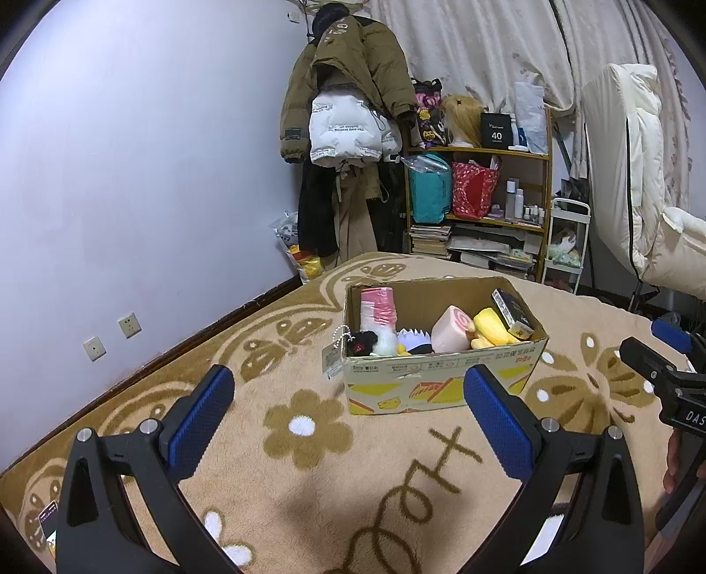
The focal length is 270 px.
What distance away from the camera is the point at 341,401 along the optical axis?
342 mm

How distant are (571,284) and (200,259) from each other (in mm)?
1811

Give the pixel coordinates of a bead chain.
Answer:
(341, 333)

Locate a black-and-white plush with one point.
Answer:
[373,343]

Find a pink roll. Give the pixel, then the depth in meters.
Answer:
(377, 307), 0.360 meters

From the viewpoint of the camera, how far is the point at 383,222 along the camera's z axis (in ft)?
4.439

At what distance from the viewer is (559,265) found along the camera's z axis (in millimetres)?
922

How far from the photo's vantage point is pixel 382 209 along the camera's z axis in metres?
1.344

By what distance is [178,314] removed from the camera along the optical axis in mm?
1045

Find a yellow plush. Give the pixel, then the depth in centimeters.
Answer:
(491,329), 28.5 centimeters

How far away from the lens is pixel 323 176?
116.0cm

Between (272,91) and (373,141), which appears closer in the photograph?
(373,141)

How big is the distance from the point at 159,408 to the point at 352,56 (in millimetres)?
1215

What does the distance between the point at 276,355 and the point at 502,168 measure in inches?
50.34

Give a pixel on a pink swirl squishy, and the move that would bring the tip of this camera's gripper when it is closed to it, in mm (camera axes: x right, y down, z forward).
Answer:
(450, 329), offset (131, 19, 205)

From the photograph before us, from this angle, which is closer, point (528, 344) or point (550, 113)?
point (528, 344)

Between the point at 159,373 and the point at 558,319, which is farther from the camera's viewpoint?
the point at 558,319

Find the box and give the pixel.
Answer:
(441, 353)

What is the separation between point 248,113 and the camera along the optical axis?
3.520 feet

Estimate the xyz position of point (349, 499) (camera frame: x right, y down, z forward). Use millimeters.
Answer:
(0, 218, 220)

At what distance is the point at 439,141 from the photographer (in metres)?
1.071

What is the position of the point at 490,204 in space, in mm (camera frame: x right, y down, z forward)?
(708, -419, 1188)

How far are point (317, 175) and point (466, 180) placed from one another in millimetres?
670
